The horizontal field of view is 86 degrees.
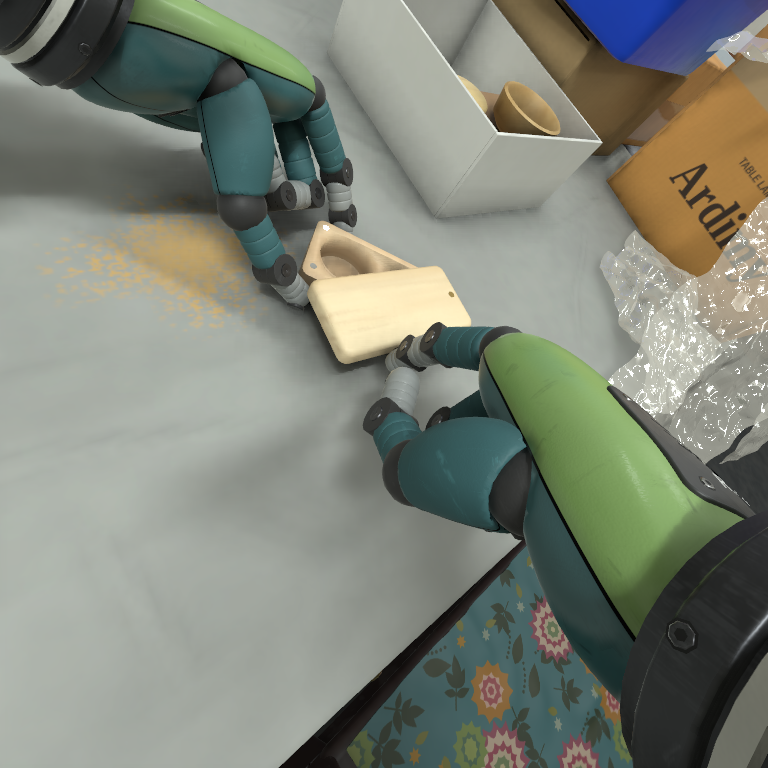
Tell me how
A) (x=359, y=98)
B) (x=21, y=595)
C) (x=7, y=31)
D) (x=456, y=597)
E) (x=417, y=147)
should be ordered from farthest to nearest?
(x=359, y=98) > (x=417, y=147) > (x=456, y=597) > (x=21, y=595) > (x=7, y=31)

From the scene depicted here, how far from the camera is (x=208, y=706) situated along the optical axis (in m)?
0.150

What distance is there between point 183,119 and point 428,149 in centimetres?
19.8

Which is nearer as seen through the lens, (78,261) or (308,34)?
(78,261)

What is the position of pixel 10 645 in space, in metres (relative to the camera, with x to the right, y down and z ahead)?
(-0.124, 0.087, 0.135)

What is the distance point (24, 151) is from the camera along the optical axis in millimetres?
209

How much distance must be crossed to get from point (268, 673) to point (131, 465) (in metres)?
0.102

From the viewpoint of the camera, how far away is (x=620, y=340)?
0.405 metres

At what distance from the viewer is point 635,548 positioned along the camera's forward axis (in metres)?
0.067

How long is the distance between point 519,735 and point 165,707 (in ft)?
1.734

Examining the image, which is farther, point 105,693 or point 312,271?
point 312,271

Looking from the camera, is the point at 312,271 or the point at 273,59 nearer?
the point at 273,59

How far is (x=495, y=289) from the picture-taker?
34.5 centimetres

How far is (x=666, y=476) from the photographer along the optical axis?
0.250 feet

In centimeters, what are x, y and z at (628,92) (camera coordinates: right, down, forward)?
(29.1, -34.7, 48.3)

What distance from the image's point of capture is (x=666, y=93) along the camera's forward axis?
53.8cm

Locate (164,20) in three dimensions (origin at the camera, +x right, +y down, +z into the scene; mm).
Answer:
(-76, -125, 140)

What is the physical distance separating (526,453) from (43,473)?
17.7 cm

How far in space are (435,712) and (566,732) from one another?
7.87 inches

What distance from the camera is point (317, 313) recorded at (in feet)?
0.706

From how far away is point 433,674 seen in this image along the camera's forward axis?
47.7cm

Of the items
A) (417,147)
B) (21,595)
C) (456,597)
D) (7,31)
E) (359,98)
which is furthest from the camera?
(359,98)

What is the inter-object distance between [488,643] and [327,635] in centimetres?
44.2
